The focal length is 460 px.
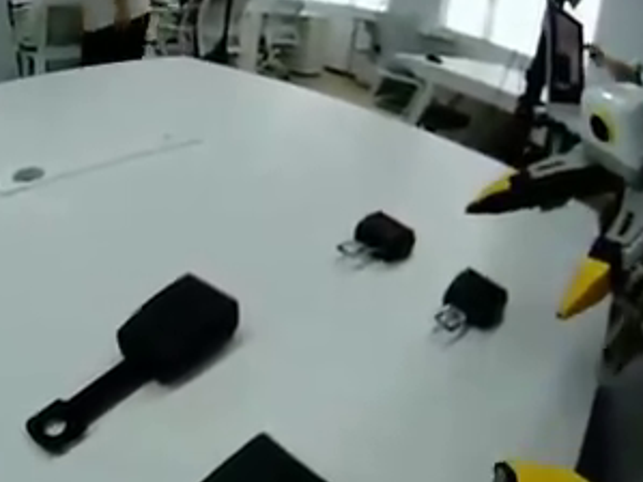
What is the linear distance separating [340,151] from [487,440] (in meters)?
0.48

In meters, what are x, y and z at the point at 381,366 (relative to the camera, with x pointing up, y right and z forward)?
(-0.089, 0.045, 0.315)

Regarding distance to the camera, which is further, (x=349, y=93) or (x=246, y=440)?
(x=349, y=93)

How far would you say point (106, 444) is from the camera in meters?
0.22

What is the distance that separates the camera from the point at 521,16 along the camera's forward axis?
3.32 metres

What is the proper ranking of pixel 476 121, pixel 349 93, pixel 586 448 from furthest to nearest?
pixel 349 93
pixel 476 121
pixel 586 448

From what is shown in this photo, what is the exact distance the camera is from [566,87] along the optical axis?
87.3 cm

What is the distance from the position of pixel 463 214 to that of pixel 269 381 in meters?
0.37

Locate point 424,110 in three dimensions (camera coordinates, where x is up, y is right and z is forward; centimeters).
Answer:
(66.2, 55.0, 225.7)

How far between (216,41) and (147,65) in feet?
5.52

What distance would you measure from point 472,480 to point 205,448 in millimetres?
164

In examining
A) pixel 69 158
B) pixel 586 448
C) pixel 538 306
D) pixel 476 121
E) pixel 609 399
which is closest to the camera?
pixel 586 448

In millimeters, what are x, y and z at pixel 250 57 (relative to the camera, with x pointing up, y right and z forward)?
(1437, -511, 3324)

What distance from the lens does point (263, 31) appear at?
11.659ft

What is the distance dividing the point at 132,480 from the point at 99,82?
85.8cm

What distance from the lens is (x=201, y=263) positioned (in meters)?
0.38

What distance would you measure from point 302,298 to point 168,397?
0.462 feet

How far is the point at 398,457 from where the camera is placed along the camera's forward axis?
252mm

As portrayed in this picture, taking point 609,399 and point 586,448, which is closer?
point 586,448

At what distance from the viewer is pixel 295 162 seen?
1.961 feet

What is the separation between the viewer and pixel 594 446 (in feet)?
0.91

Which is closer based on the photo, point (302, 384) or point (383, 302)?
point (302, 384)

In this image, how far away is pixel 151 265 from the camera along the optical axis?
0.36 meters
